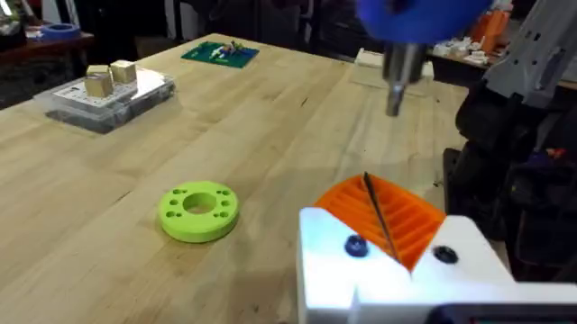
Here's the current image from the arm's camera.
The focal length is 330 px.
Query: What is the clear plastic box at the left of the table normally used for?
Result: It is normally used for storing and sorting small items.
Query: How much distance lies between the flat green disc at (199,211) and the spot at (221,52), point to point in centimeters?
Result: 60.7
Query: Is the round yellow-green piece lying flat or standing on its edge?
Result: Lying flat
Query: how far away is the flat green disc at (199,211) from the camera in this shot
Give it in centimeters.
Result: 39.0
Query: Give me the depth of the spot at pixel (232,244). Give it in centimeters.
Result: 35.9
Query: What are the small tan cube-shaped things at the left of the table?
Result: They look like small wooden blocks.
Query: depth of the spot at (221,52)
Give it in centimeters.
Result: 87.7
